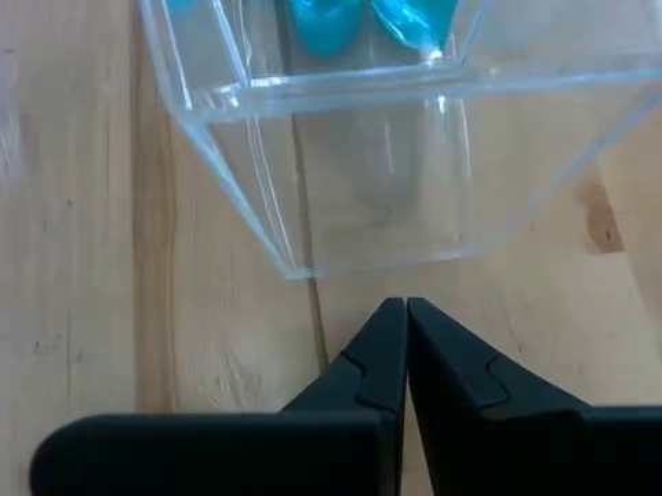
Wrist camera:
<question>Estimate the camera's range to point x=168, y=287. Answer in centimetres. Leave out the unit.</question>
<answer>12.7</answer>
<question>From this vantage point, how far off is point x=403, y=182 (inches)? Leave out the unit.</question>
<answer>5.1</answer>
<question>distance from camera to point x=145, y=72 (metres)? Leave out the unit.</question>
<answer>0.141</answer>
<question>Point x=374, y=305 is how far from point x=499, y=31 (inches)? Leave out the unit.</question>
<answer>3.7</answer>
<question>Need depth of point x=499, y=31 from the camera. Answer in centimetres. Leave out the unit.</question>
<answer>13.6</answer>
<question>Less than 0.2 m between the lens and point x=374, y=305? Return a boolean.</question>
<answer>true</answer>
